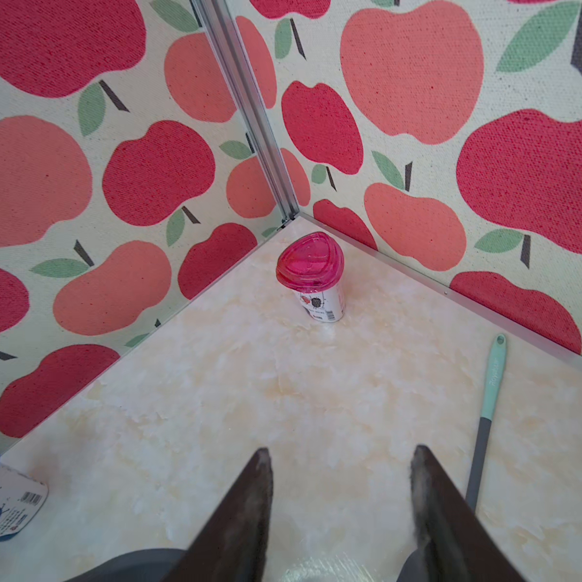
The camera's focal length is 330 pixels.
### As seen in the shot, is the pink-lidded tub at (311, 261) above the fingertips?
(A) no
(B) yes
(B) yes

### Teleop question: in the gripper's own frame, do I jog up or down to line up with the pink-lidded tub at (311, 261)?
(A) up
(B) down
(B) down

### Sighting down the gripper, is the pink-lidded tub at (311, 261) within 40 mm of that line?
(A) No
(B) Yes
(A) No

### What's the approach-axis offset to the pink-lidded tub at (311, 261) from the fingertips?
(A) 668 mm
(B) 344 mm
(B) 344 mm

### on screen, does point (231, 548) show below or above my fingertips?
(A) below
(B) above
(A) below

